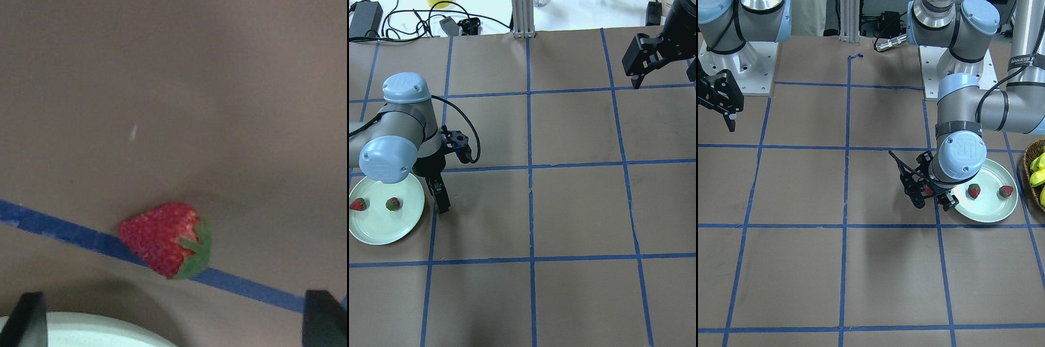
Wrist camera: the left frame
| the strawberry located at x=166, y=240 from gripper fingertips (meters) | 0.02 |
